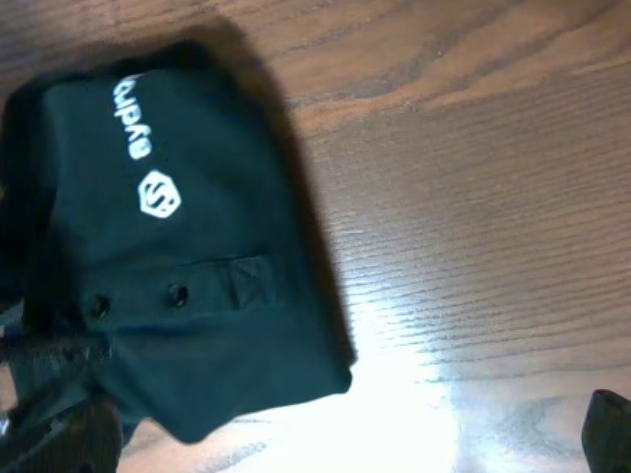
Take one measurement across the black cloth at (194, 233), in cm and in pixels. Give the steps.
True size ~ 16.5 cm
Endpoints: (20, 292), (297, 199)
Size in pixels = sqrt((297 - 20)**2 + (292 - 199)**2) = 292 px
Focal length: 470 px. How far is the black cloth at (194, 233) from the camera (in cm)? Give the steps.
Distance = focal length * true size / size in pixels = 470 * 16.5 / 292 = 26.6 cm
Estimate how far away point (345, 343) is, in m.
0.30
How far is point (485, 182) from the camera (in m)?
0.26
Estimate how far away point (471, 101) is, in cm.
25.5
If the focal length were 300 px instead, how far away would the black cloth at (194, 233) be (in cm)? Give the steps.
Distance = focal length * true size / size in pixels = 300 * 16.5 / 292 = 17.0 cm
